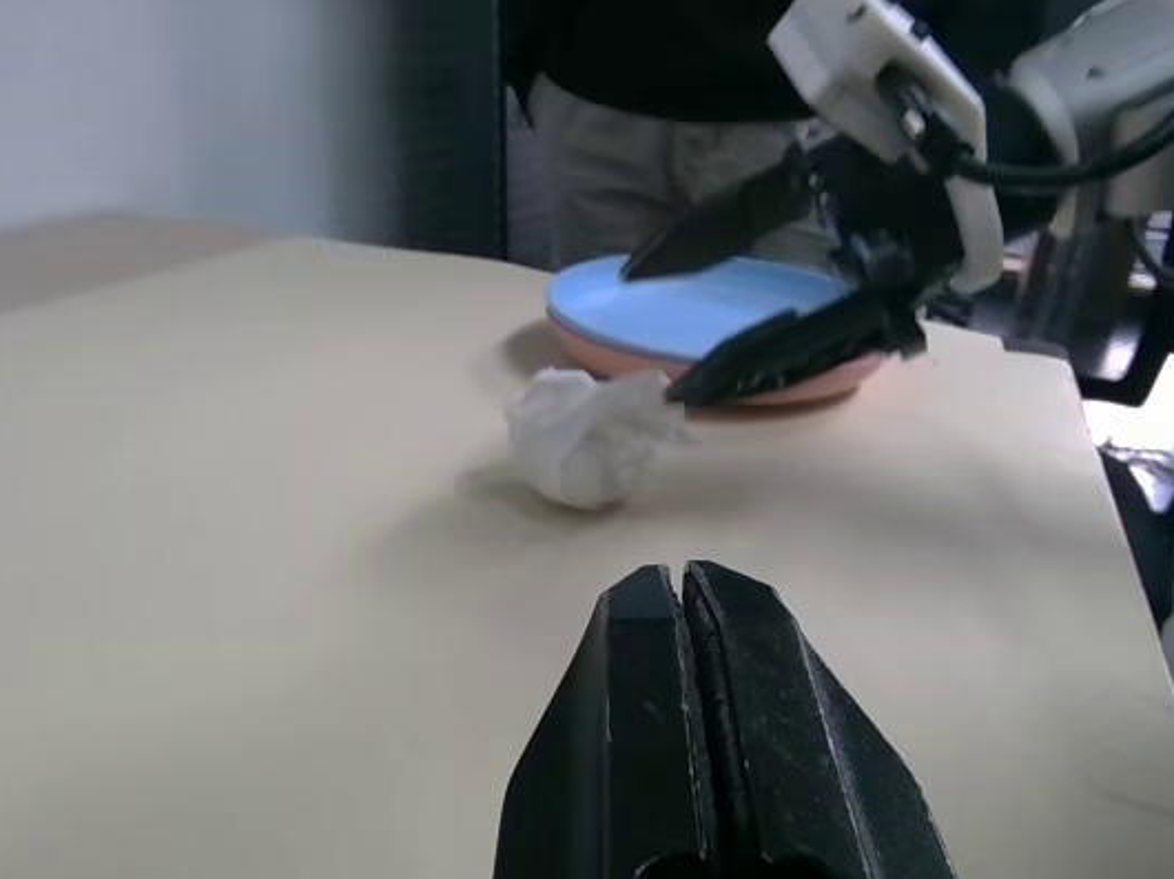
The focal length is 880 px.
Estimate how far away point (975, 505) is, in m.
0.35
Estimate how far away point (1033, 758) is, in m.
0.23
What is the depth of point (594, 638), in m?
0.08
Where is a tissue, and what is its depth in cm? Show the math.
Pixel: (583, 435)
Edges: (511, 436), (670, 442)
Size in the image = sqrt((670 - 511)^2 + (442 - 436)^2) = 159 px
Physical size ≈ 5.7 cm
Depth = focal length * physical size / size in the image = 880 * 5.7 / 159 = 31.5 cm
